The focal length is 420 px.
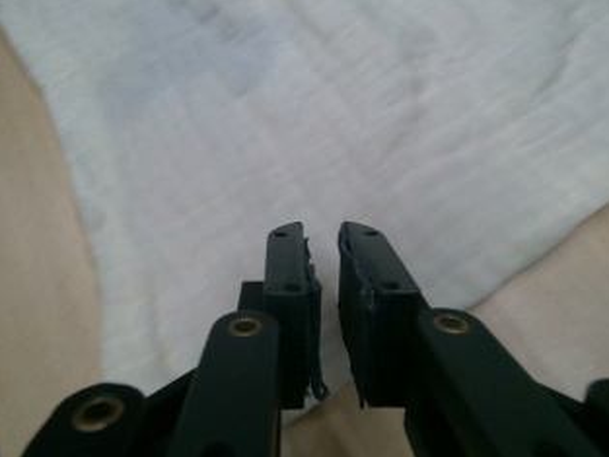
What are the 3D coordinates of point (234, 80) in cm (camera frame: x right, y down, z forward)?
(-2.6, -5.4, 15.4)

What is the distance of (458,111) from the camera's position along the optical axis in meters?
0.143

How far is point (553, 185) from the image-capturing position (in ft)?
0.425

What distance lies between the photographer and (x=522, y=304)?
115mm

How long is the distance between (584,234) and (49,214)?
0.536 feet

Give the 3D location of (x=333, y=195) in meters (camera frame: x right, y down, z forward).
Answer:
(0.009, -0.010, 0.132)

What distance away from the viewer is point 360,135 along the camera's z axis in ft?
0.462

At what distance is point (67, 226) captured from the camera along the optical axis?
0.132 meters

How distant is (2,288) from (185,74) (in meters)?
0.095

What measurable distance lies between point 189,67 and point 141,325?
0.097 metres

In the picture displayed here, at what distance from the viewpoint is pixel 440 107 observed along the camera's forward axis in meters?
0.144

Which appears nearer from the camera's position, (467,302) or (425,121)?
(467,302)

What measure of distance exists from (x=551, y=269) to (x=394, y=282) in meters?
0.068

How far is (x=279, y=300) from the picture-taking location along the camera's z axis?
0.237 ft

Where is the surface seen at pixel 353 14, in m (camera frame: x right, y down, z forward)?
(0.019, -0.083, 0.164)

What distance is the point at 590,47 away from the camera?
15.1 centimetres

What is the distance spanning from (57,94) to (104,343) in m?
0.100

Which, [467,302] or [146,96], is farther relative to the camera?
[146,96]

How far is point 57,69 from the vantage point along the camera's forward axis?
0.162 meters

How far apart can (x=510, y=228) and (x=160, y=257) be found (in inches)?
4.07

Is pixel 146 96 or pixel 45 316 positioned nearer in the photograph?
pixel 45 316
